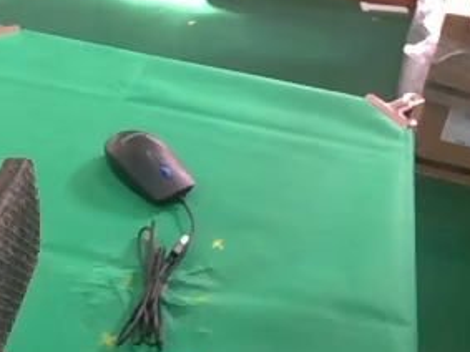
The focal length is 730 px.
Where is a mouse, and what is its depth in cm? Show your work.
Location: (145, 161)
Edge pixels: (129, 185), (168, 146)
Size in pixels = sqrt((168 - 129)^2 + (185 - 146)^2) = 55 px
Physical size: about 5.9 cm
Distance = focal length * physical size / size in pixels = 730 * 5.9 / 55 = 78.3 cm
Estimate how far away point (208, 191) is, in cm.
74.7
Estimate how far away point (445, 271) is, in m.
1.846
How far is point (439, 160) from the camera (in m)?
2.077
